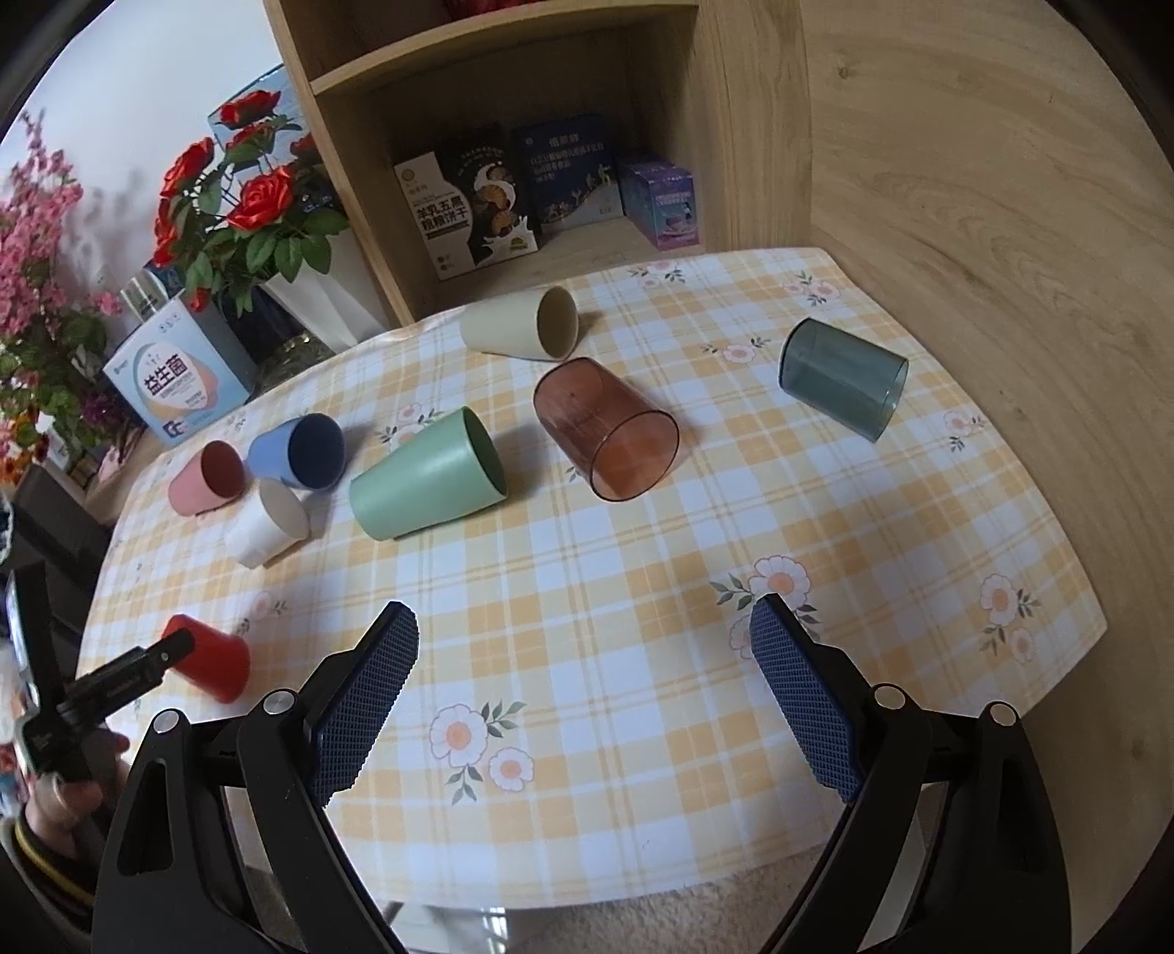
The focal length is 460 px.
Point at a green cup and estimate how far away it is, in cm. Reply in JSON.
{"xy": [446, 475], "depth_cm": 28.4}
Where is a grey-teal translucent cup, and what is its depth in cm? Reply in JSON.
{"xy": [837, 372], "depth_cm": 28.2}
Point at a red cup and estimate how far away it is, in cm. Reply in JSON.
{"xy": [218, 664], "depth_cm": 25.5}
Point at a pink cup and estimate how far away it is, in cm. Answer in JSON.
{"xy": [210, 481], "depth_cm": 37.5}
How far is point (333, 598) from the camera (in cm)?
30.7
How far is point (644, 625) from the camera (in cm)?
25.5
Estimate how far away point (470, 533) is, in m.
0.320
